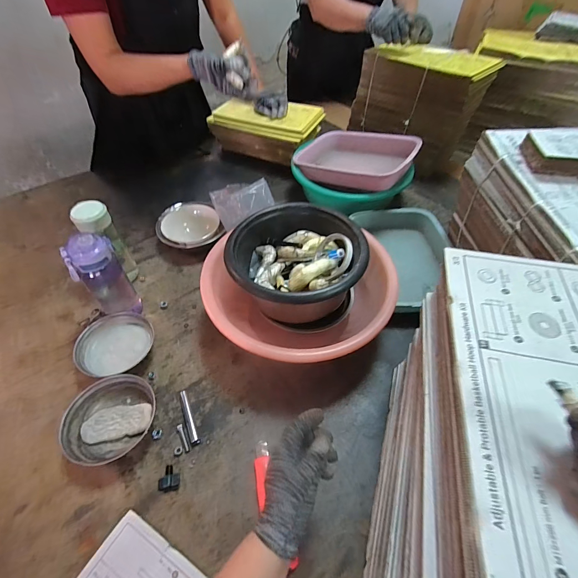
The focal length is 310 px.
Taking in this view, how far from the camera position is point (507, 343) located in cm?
33.2

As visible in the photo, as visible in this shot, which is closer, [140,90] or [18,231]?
[140,90]

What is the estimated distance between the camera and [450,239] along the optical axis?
2.558 ft

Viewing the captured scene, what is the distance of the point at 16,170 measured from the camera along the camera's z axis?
181.7cm

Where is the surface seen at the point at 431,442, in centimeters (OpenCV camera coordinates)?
(15.3, 16.5, 33.9)

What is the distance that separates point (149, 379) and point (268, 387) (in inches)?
9.27

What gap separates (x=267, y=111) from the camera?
42.42 inches

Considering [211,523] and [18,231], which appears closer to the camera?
[211,523]

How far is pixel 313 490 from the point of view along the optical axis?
32.4 centimetres

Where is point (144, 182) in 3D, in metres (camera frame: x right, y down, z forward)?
(-0.511, -0.378, 1.111)

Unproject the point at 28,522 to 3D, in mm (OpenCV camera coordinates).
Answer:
(-397, 356, 479)

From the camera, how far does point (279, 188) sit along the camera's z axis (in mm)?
1066

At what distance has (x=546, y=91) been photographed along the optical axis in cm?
101.0

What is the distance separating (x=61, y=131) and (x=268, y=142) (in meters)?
1.512

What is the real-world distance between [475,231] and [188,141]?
100.5cm

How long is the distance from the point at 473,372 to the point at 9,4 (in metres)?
2.396

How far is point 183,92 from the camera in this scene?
3.545ft

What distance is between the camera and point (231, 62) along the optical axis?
23.50 inches

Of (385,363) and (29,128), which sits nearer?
(385,363)

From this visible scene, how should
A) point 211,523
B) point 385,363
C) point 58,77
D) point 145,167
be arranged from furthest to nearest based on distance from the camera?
point 58,77, point 145,167, point 385,363, point 211,523

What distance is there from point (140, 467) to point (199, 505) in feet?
0.390

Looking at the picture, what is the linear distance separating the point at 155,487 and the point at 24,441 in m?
0.255

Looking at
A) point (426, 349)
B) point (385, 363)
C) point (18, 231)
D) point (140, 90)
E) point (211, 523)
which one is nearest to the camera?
point (426, 349)
